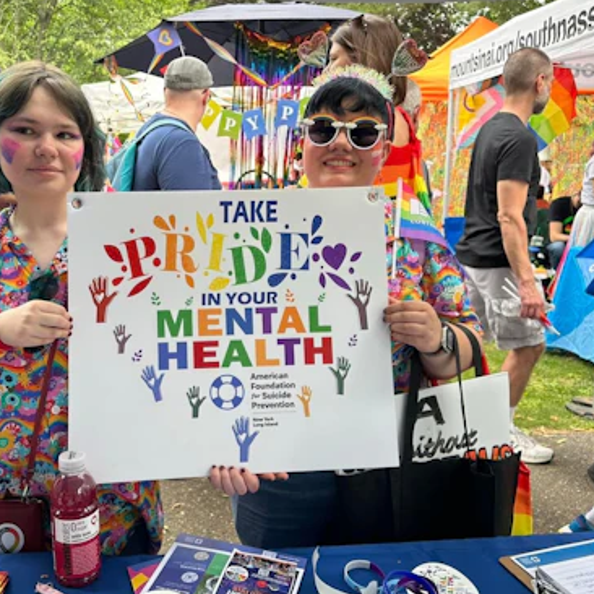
So how far away from us is the clipboard in this picture?
Answer: approximately 4.4 ft
Tell me if the eyeglasses at (354, 132) is nearer to the camera than 3 ft. Answer yes or no.
Answer: no
Camera-wise, the plastic water bottle or the black tote bag, which is closer?
Answer: the plastic water bottle
depth of the point at (135, 385)
Answer: approximately 4.3 ft
What's the camera depth reading for the point at (343, 279)?
Answer: approximately 4.4 ft
